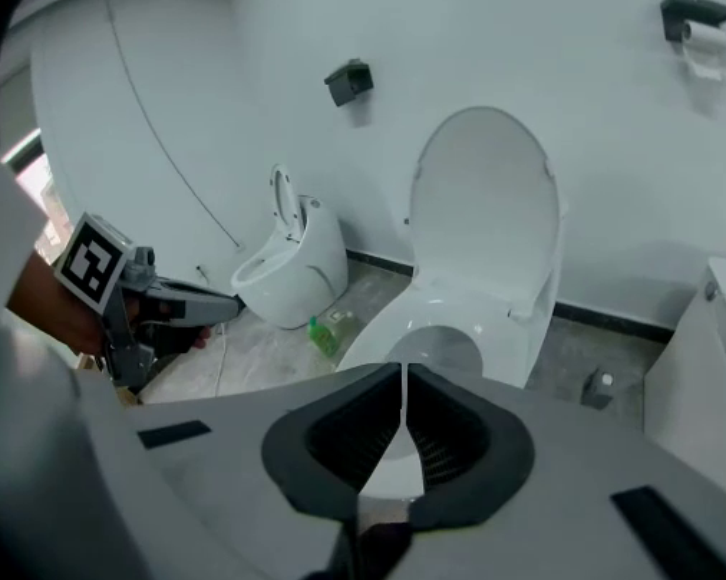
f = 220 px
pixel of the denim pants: not found
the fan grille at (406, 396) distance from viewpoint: fan grille not found
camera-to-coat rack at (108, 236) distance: coat rack not visible
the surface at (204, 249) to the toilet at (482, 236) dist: 179.6 cm
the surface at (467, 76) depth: 40.1 cm
